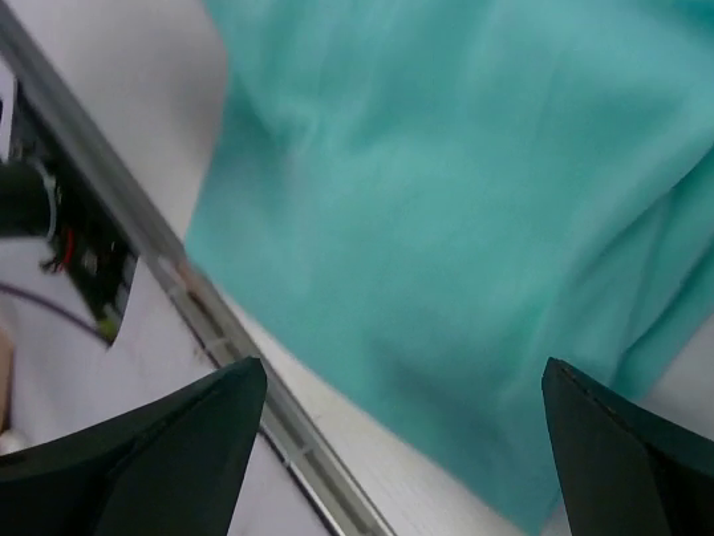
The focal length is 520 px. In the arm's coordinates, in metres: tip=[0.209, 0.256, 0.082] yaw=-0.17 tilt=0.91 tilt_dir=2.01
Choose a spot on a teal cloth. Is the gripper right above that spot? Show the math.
Teal cloth: at (470, 185)
Going straight down, the gripper lands at: (492, 338)
Gap right in the image ≈ -0.014 m
Gap up in the image ≈ 0.056 m
Image right, in the arm's axes = (cos(yaw), sin(yaw)) = (cos(-0.17), sin(-0.17)) = (0.986, -0.169)
Image up, in the arm's axes = (-sin(yaw), cos(yaw)) = (0.169, 0.986)
Move = gap right × image right + gap up × image up = -0.014 × (0.986, -0.169) + 0.056 × (0.169, 0.986) = (-0.004, 0.058) m
Target = tip + move = (0.209, 0.256) + (-0.004, 0.058) = (0.205, 0.314) m
Length of the move = √((-0.004)² + 0.058²) = 0.058 m
Lined up (within 0.02 m)? 0.058 ≥ 0.02, so no
